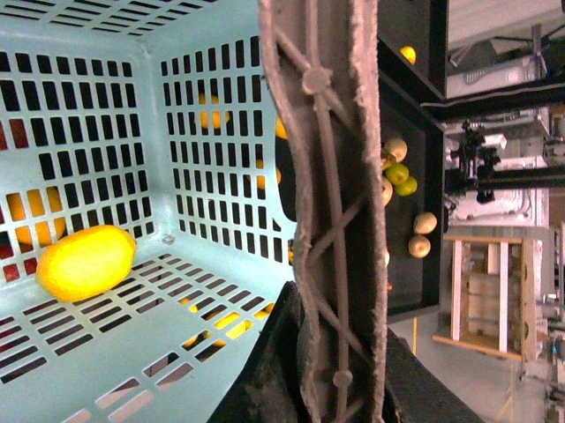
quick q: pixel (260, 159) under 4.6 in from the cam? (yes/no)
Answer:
No.
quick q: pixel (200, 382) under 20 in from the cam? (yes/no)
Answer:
Yes.
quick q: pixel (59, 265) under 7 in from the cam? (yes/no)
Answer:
No.
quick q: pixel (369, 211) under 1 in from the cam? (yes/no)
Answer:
No.
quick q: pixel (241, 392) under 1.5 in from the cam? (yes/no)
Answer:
No.
